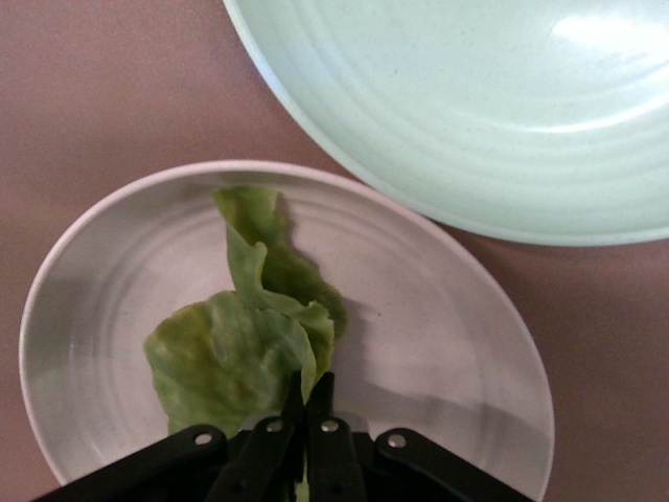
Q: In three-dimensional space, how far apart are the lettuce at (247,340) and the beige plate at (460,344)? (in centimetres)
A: Around 7.7 centimetres, point to point.
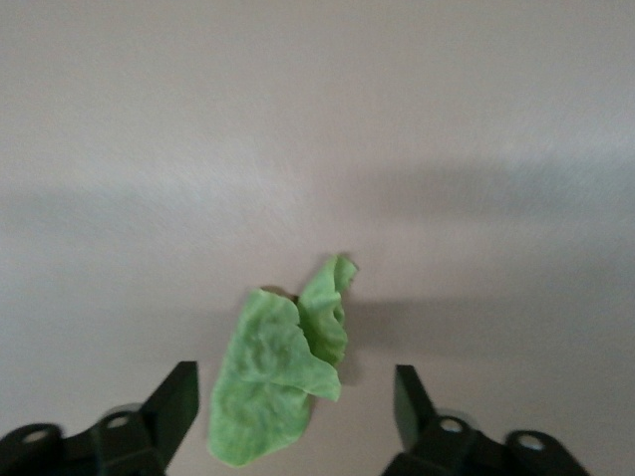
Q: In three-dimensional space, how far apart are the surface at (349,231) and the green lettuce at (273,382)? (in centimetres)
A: Around 10.3 centimetres, point to point.
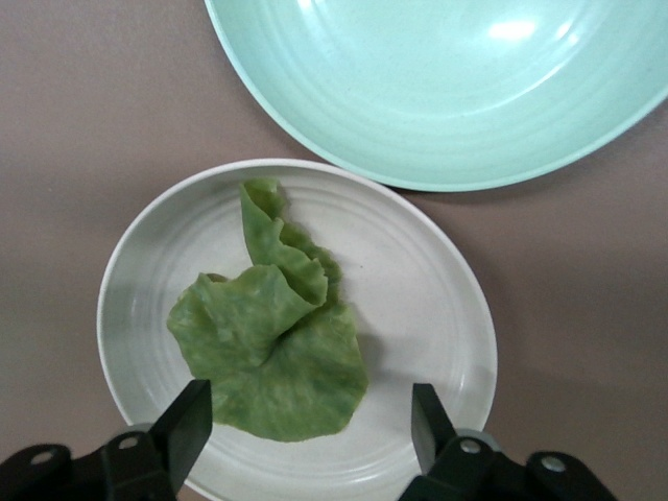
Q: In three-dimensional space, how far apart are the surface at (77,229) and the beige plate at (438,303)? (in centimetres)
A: Around 19.5 centimetres, point to point.
